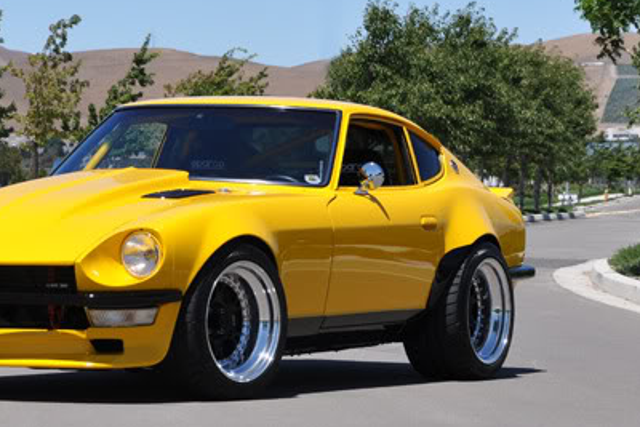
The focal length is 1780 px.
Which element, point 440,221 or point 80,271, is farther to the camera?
point 440,221

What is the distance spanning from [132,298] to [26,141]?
46.7 metres

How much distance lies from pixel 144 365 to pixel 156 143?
1955 millimetres

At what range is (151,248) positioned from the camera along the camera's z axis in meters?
8.56

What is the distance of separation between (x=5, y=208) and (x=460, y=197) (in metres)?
3.08

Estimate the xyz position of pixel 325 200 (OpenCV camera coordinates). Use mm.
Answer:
(30, -70, 9691)

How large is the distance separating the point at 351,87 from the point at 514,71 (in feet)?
31.7

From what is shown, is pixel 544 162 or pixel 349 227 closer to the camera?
pixel 349 227

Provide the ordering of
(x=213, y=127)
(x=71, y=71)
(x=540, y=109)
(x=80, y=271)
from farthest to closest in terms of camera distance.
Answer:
(x=540, y=109)
(x=71, y=71)
(x=213, y=127)
(x=80, y=271)

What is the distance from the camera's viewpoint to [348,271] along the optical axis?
974 centimetres

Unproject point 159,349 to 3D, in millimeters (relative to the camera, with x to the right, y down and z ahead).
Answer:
(-781, 661, 8621)

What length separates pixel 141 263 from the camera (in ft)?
28.1

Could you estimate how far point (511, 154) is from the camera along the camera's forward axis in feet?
245

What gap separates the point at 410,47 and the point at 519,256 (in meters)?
53.5

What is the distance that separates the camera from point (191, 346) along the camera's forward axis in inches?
343

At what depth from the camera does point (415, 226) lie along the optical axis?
33.7 feet

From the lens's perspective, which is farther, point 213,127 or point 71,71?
point 71,71

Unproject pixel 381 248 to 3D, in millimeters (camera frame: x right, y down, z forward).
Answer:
(343, 197, 9980)

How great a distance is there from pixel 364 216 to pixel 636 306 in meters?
9.75

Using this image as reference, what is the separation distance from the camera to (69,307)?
8538mm

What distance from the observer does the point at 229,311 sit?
360 inches

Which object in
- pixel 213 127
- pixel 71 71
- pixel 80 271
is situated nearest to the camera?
pixel 80 271

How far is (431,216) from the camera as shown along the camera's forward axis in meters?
10.5
